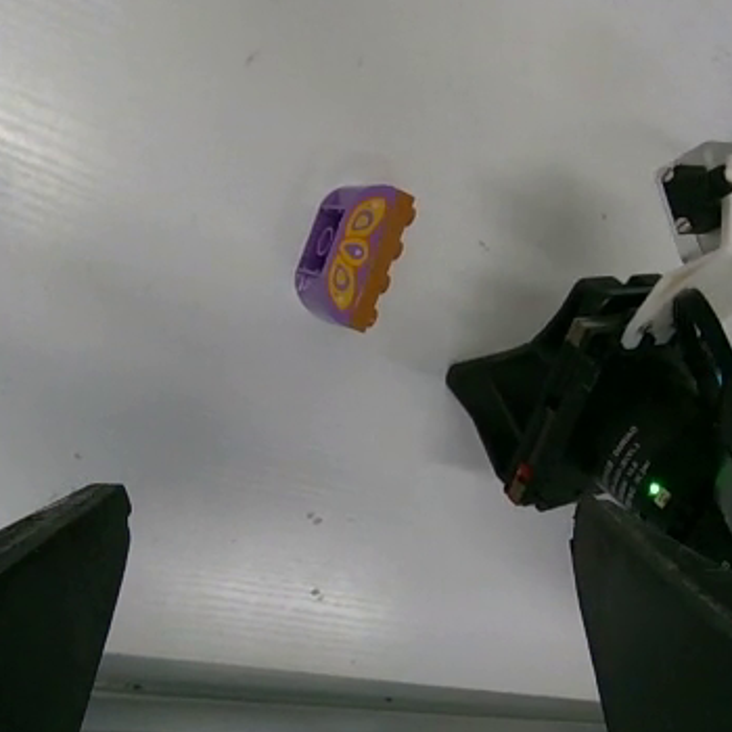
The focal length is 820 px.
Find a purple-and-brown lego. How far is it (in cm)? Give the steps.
Position in the image: (352, 247)
Edges: (326, 318), (377, 185)
Size in pixels = √((377 − 326)² + (318 − 185)²) = 142 px
Real size ≈ 6.1 cm
Depth = focal length × real size ÷ size in pixels = 820 × 6.1 ÷ 142 = 35.2 cm
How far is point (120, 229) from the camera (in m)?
0.338
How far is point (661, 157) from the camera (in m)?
0.452
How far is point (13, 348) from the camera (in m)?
0.331
